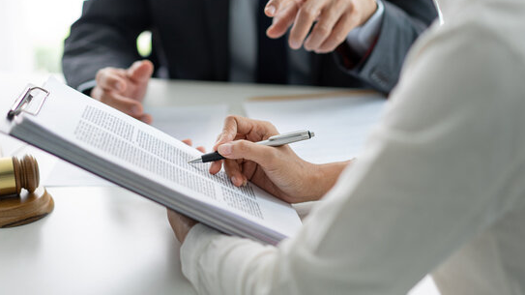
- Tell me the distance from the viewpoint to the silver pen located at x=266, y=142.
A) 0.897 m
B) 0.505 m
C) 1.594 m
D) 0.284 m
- A
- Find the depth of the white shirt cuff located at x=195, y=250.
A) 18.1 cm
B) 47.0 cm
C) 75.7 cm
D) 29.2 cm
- C
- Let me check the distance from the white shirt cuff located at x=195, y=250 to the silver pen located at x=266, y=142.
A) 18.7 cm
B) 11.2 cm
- A
